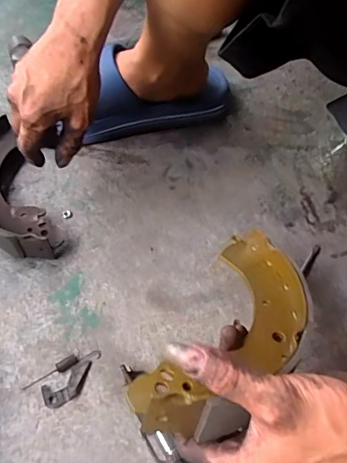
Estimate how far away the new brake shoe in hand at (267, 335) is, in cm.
34.4
